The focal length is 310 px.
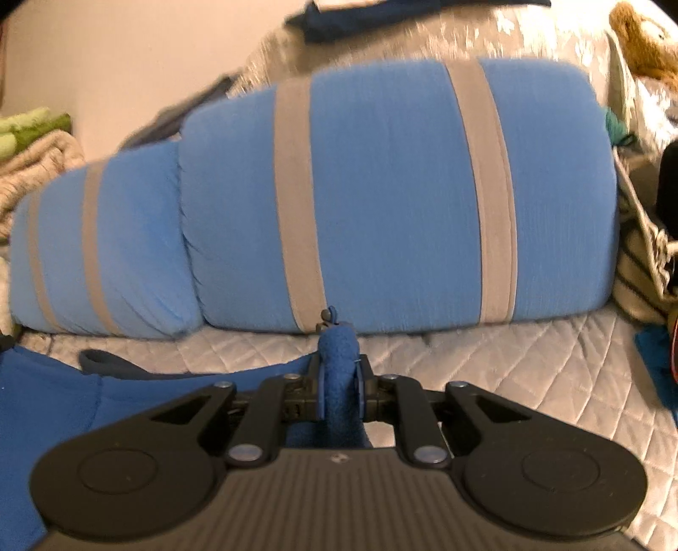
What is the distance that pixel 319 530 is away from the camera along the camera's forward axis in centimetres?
3.7

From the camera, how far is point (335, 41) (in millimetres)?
369

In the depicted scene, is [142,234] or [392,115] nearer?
[392,115]

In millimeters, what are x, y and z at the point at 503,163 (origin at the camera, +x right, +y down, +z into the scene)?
(176, -128, 284)

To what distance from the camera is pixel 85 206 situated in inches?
16.36

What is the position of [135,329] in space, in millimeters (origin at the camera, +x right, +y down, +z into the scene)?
(-345, 75, 460)

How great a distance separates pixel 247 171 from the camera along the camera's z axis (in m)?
0.355

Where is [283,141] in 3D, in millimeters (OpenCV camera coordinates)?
(-62, -167, 339)

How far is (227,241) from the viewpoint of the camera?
381 millimetres

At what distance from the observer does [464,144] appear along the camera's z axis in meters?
0.291

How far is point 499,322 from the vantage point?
0.357 metres

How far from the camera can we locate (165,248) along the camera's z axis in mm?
427

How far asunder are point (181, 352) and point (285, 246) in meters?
0.244

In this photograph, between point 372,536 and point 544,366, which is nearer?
point 372,536

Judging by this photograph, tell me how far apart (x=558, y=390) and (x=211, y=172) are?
479 millimetres

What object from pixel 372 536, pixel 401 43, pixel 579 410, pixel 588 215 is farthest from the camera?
pixel 401 43

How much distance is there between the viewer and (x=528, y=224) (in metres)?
0.293

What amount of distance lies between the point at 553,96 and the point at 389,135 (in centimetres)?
21.0

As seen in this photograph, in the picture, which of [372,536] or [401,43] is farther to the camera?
[401,43]

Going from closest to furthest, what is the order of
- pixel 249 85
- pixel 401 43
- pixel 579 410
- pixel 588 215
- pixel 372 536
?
pixel 372 536 < pixel 579 410 < pixel 588 215 < pixel 401 43 < pixel 249 85

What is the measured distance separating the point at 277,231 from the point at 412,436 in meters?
0.329

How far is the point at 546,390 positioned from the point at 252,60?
2.022ft

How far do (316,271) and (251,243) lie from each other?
8.8 cm
